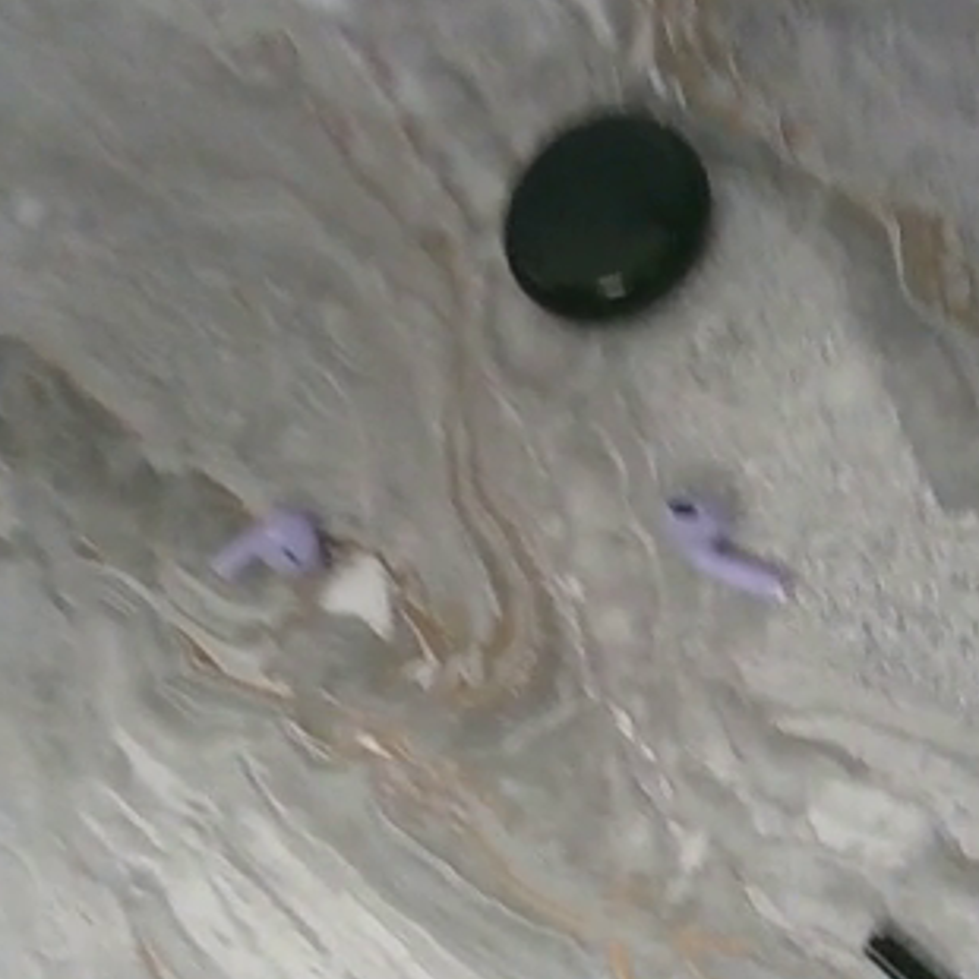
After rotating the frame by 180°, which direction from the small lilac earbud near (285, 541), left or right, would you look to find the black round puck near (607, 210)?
Left.
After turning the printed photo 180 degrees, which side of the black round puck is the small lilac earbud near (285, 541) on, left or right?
Right.
